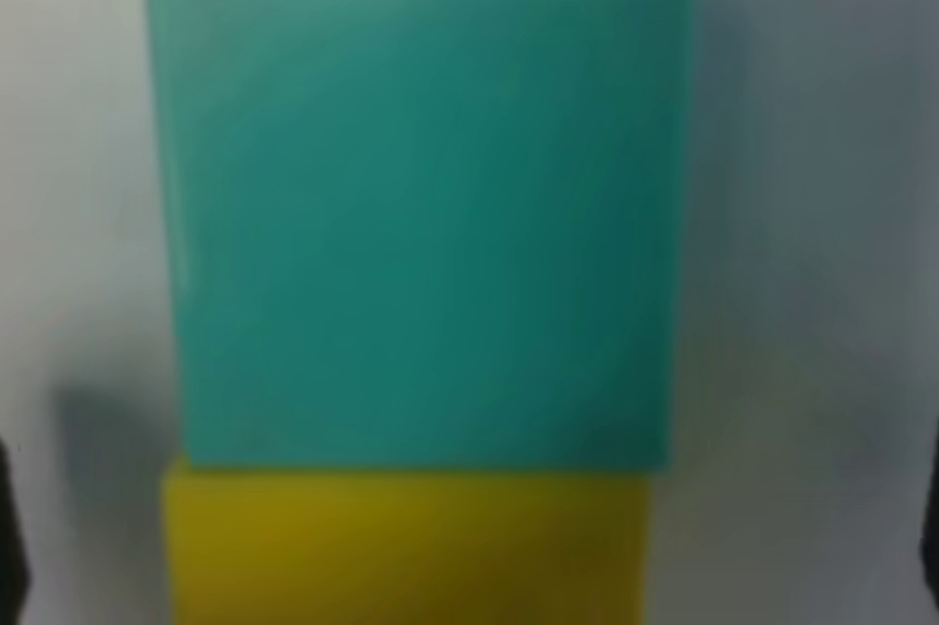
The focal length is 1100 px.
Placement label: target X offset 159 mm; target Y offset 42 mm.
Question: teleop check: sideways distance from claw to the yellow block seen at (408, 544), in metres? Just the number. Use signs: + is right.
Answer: -0.005

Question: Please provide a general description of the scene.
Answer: The image is a blurred close-up of a teal block-like object directly above a yellow one in the view. Behind them is a plain, greyish surface with soft shadows. Dark tips, apparently those of the gripper, are visible at the left and right edges.

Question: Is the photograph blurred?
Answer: Yes, the photograph is visibly blurred.

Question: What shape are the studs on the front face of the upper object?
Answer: No studs are visible; that face appears smooth.

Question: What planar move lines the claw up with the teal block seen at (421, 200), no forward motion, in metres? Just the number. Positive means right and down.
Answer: [-0.004, -0.039]

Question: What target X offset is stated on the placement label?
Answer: 159 mm

